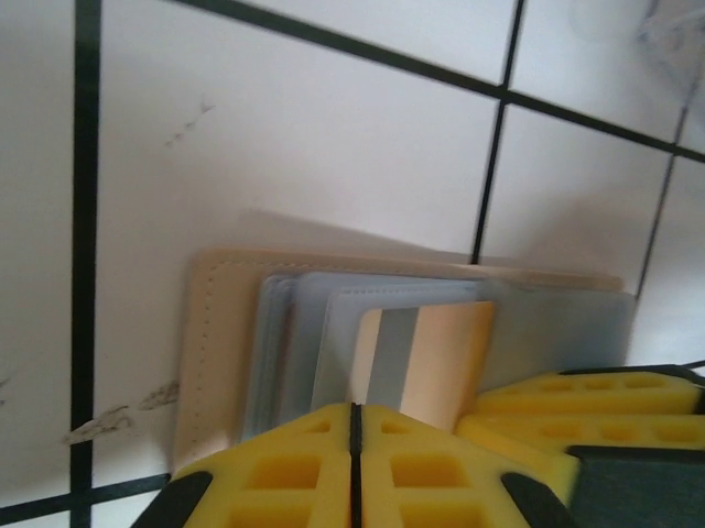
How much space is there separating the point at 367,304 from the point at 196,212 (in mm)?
42

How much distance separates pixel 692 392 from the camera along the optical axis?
0.381 ft

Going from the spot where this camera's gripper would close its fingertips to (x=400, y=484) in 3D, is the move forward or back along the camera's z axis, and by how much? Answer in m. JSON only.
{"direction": "back", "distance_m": 0.024}

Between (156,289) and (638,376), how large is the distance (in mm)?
138

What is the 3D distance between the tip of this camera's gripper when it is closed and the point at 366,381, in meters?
0.01

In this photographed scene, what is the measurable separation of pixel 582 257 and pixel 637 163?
1.67 inches

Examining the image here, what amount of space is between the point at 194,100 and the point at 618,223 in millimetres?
154

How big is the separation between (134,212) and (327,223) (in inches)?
1.61

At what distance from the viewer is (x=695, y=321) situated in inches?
8.49

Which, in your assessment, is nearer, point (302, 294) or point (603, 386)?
point (302, 294)

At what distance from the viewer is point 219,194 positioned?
89 millimetres

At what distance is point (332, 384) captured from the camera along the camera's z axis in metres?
0.10

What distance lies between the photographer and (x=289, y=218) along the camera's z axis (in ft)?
0.32

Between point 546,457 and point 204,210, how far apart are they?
0.299 feet

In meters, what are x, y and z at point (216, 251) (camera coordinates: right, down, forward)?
(-0.028, -0.003, 0.091)

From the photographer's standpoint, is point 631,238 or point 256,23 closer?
point 256,23

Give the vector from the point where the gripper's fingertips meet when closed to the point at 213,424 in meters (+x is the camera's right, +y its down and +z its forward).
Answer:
(-0.032, 0.001, 0.002)

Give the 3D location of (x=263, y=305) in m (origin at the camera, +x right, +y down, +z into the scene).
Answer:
(-0.019, 0.008, 0.094)

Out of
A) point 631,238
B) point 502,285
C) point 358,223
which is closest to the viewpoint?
point 358,223

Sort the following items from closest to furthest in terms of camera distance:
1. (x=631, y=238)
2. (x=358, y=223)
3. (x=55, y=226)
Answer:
(x=55, y=226)
(x=358, y=223)
(x=631, y=238)

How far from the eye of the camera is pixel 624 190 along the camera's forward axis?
160 millimetres

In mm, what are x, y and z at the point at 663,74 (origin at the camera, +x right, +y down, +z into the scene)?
(113, -69, 156)

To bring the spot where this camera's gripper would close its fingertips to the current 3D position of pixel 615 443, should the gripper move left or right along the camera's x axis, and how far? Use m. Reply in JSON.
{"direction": "right", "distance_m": 0.059}

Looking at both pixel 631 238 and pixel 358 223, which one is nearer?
pixel 358 223

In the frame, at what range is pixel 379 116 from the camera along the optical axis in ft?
0.34

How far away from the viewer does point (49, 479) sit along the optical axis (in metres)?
0.09

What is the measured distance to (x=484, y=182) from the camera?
0.407 feet
